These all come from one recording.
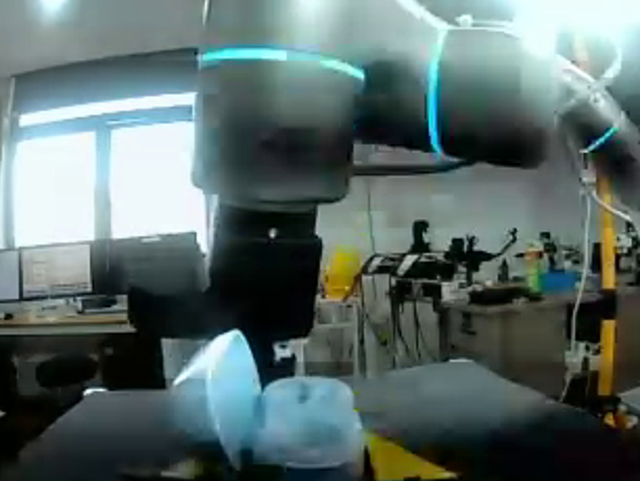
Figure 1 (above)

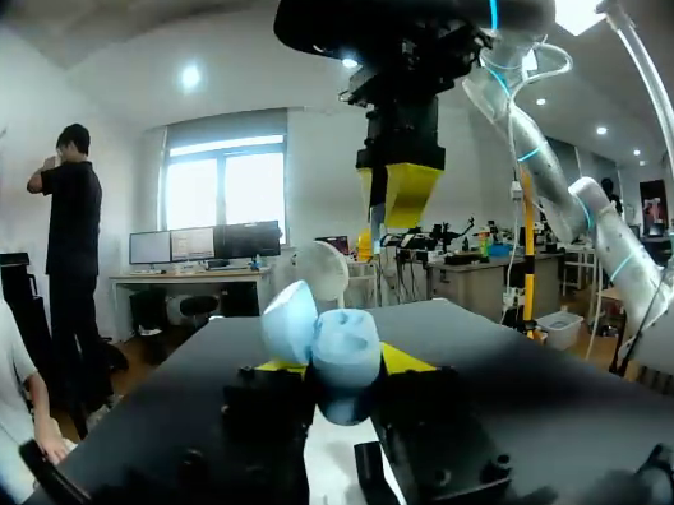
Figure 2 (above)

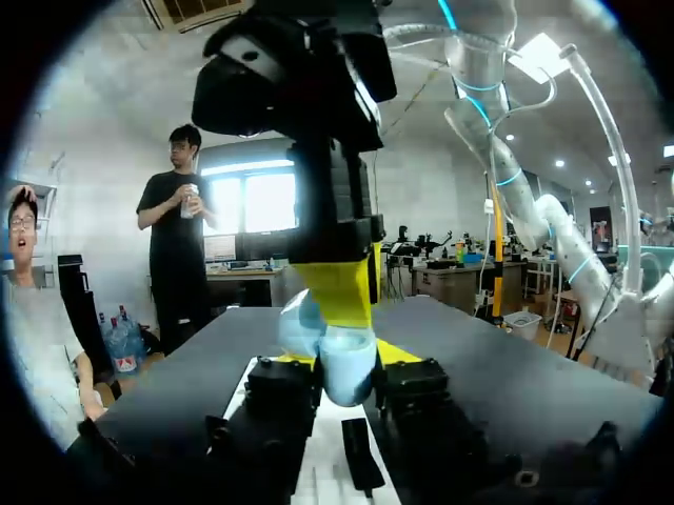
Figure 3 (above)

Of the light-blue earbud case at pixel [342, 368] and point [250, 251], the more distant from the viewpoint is point [250, 251].
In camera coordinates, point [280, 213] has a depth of 277 centimetres.
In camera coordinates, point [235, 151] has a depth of 255 centimetres.
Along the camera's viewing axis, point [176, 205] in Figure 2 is 271 centimetres out.
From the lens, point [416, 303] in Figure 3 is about 66 centimetres away.
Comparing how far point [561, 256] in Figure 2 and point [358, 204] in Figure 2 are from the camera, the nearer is point [561, 256] in Figure 2.
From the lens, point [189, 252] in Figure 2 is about 232 centimetres away.
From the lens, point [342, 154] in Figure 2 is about 276 centimetres away.
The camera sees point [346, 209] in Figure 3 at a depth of 8 centimetres.
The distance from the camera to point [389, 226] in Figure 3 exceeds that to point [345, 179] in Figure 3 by 273 centimetres.
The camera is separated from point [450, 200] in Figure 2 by 283 centimetres.
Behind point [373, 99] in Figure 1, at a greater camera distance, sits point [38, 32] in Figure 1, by 188 centimetres.
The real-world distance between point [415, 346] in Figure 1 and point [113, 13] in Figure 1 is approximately 265 centimetres.
